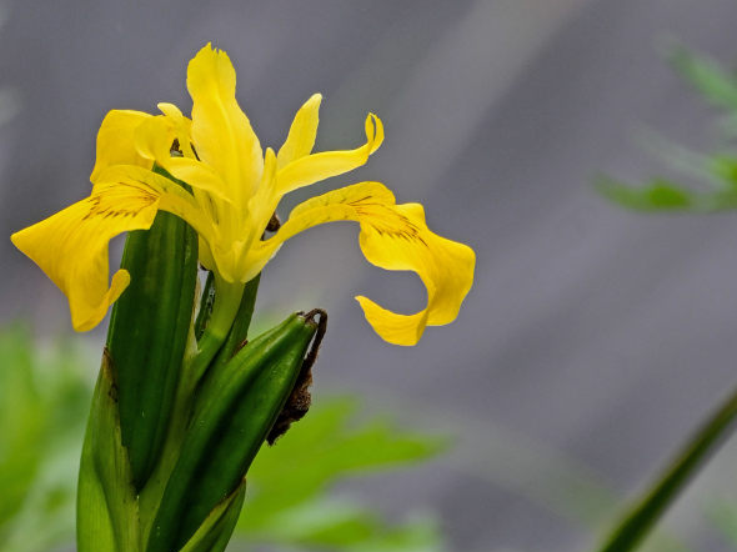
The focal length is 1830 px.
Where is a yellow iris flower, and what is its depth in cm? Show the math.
Position in the image: (237, 206)
Edge pixels: (16, 232), (474, 255)
Size in pixels = sqrt((474 - 16)^2 + (255 - 232)^2) = 459 px
Actual size ≈ 8.0 cm
Depth = focal length * actual size / size in pixels = 1830 * 8.0 / 459 = 31.9 cm
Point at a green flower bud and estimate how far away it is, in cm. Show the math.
Position in the image: (153, 335)
Edge pixels: (135, 487), (165, 215)
Size in pixels = sqrt((165 - 135)^2 + (487 - 215)^2) = 274 px
Actual size ≈ 4.7 cm
Depth = focal length * actual size / size in pixels = 1830 * 4.7 / 274 = 31.4 cm
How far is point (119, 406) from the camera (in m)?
0.314
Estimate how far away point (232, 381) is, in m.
0.306
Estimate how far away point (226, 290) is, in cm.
32.4
